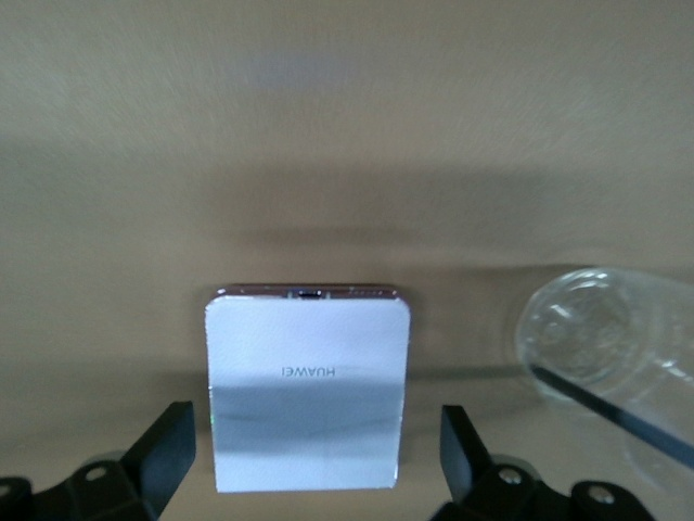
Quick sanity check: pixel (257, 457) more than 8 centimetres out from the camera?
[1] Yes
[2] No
1
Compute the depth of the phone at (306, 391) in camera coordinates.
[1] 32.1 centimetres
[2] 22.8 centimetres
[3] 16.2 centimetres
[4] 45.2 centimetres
3
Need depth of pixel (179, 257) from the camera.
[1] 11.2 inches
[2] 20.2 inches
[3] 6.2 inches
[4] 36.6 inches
3
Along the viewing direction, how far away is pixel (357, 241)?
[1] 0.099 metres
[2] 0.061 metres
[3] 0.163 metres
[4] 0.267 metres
3
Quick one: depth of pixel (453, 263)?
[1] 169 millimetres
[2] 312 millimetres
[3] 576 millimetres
1
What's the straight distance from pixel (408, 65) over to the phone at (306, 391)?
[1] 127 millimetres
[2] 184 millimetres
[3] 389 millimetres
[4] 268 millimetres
1
